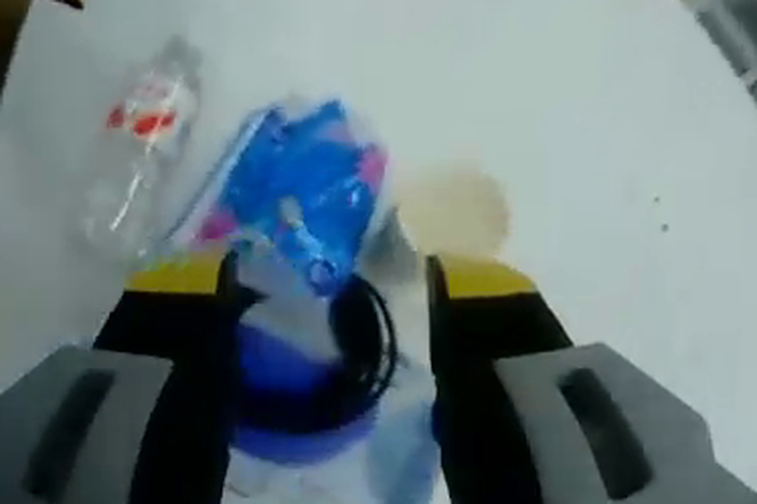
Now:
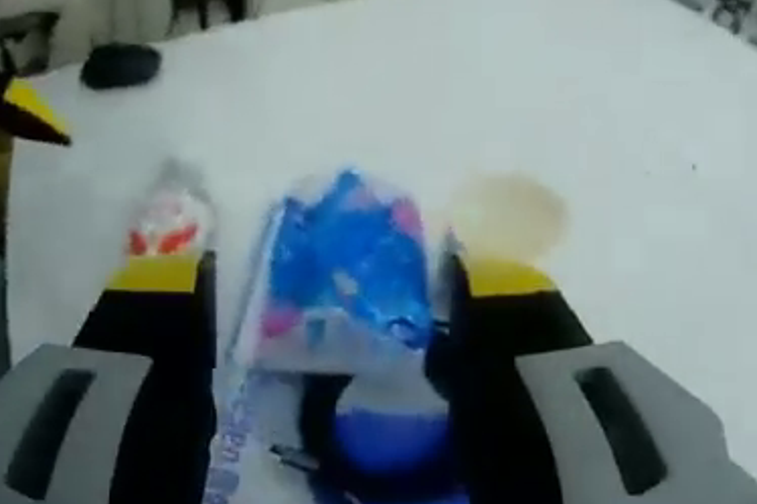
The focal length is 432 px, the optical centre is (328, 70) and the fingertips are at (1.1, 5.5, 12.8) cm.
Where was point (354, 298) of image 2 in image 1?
[292, 228]
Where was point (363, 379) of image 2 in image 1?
[274, 302]
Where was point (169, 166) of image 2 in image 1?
[174, 45]
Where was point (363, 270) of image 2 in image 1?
[315, 203]
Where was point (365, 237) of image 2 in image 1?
[329, 172]
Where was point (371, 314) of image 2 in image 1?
[301, 249]
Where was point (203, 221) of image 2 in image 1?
[185, 109]
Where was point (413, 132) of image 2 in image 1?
[415, 82]
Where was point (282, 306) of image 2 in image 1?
[225, 215]
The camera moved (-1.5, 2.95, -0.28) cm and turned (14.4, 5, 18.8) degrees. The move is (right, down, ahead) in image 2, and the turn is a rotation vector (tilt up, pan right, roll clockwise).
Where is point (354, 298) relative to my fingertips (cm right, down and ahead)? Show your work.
Match in image 1: (292, 228)
Lens distortion: too large to triangulate
Depth ≈ 20.4 cm
Right of the camera ≈ 1.4 cm
Down from the camera ≈ 12.0 cm
From the fingertips = (right, down, depth) − fingertips = (1.4, 12.0, 20.4) − (1.1, 5.5, 12.8) = (0.3, 6.5, 7.6) cm
Would closing now pinch that exact spot? no
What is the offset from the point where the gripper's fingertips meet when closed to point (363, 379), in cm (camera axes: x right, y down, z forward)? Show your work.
Match in image 1: (274, 302)
Lens distortion: too large to triangulate
Depth ≈ 18.7 cm
Right of the camera ≈ 1.9 cm
Down from the camera ≈ 16.5 cm
From the fingertips = (right, down, depth) − fingertips = (1.9, 16.5, 18.7) − (1.1, 5.5, 12.8) = (0.8, 11.0, 5.9) cm
Would closing now pinch that exact spot? no
